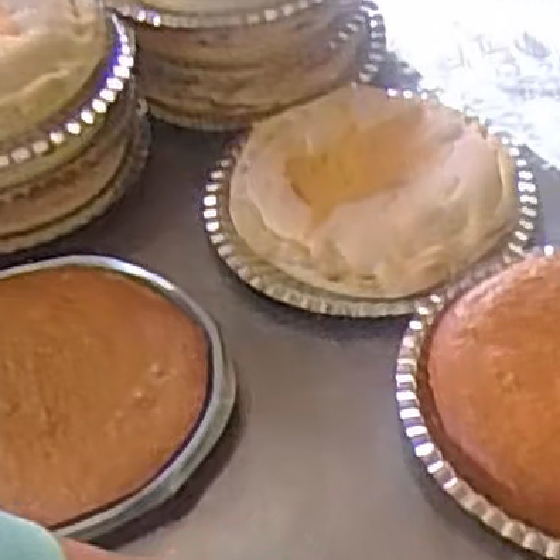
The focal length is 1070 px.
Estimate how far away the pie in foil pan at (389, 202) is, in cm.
72.3
